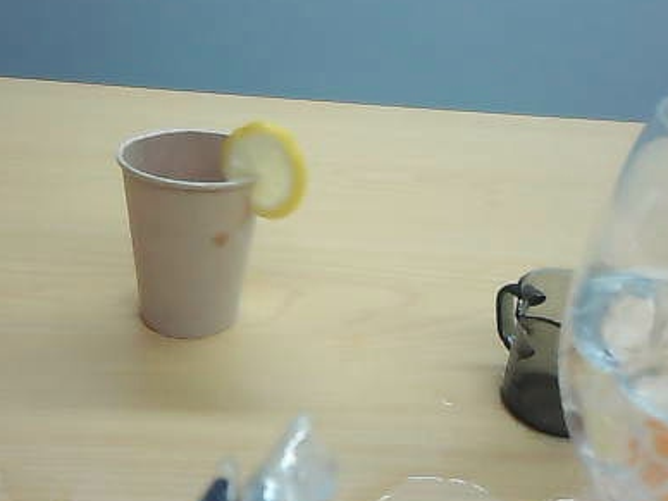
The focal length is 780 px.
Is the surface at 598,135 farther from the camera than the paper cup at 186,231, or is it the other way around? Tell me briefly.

The surface at 598,135.

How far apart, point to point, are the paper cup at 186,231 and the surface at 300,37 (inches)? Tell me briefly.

Straight line: 17.3 in.

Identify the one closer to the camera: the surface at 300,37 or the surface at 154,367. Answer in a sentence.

The surface at 154,367 is closer to the camera.

